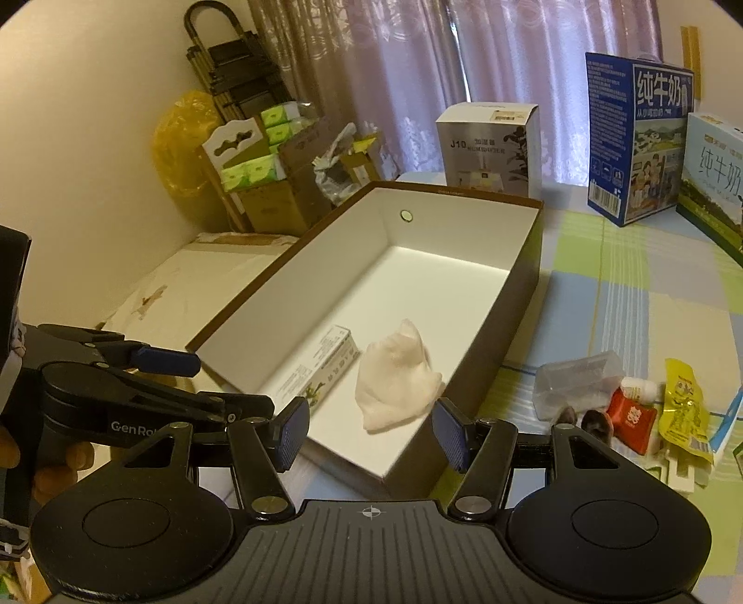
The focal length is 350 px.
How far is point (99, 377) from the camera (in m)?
0.111
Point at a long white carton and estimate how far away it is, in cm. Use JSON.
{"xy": [321, 372], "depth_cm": 35.6}
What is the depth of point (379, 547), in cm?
4.7
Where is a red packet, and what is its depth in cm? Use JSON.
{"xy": [632, 418], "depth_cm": 23.8}
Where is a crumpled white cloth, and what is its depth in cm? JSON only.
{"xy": [395, 386], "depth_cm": 32.6}
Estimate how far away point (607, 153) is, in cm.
39.7
